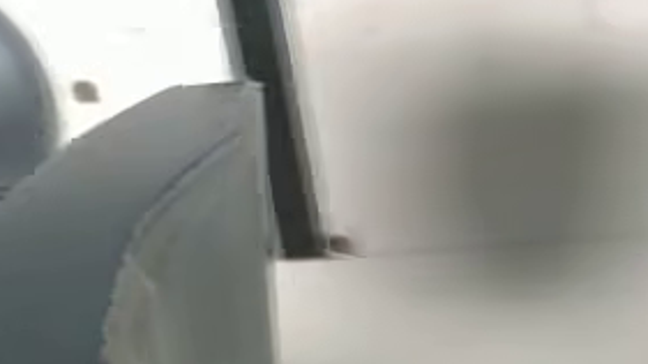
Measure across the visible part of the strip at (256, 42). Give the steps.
Actual size ≈ 2.0 cm
Endpoints: (229, 48), (288, 36)
Apparent size = √((288 - 229)² + (48 - 36)²) = 60 px
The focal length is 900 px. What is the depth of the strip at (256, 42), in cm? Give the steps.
Distance from the camera = focal length · actual size / apparent size = 900 · 2.0 / 60 = 30.0 cm
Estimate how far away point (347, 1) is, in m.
0.281
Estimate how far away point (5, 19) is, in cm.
30.1
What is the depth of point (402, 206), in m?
0.310
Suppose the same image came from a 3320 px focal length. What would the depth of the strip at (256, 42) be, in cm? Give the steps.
Distance from the camera = focal length · actual size / apparent size = 3320 · 2.0 / 60 = 110.7 cm
